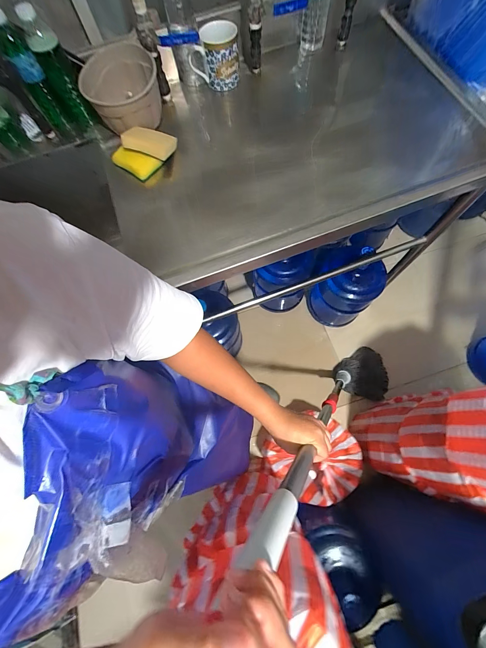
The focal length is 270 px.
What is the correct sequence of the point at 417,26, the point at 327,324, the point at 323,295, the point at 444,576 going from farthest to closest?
the point at 327,324 > the point at 323,295 > the point at 417,26 > the point at 444,576

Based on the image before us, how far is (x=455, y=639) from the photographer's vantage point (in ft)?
1.782

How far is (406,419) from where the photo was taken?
85.6 centimetres

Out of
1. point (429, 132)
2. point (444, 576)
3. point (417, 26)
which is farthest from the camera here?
point (417, 26)

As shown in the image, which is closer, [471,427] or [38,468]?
[38,468]

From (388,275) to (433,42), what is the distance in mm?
694

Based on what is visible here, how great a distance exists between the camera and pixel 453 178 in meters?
0.589

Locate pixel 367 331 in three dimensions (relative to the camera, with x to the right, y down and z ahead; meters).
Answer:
(0.643, 0.038, 1.410)

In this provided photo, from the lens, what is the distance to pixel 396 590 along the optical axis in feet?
2.278

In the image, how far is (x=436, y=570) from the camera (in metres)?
0.606

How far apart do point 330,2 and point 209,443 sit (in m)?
1.106

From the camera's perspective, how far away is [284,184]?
2.016 ft

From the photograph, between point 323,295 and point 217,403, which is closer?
point 217,403

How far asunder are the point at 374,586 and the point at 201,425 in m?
0.685

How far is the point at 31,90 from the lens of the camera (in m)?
0.652

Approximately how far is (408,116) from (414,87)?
0.071 meters

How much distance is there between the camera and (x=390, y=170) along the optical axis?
637 millimetres

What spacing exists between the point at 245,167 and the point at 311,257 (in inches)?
23.65

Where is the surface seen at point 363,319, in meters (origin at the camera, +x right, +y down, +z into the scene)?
(0.630, -0.022, 1.422)

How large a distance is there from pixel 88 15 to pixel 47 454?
39.46 inches

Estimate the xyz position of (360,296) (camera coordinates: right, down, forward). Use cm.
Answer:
(46.7, -10.8, 108.0)

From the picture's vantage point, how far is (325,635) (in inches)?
16.05

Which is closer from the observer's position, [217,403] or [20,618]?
[20,618]
